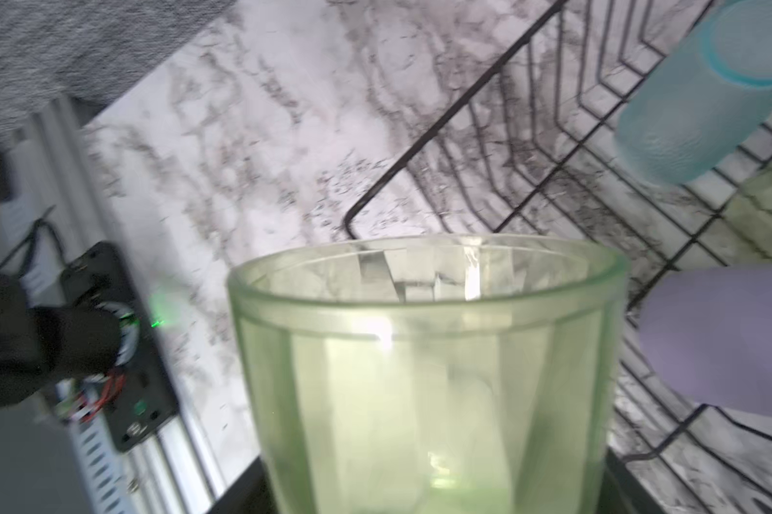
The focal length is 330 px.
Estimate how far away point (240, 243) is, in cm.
33.7
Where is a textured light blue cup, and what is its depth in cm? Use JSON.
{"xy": [712, 91], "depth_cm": 17.7}
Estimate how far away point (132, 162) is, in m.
0.378
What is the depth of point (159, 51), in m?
0.444
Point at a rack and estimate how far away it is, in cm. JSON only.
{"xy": [767, 486], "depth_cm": 23.3}
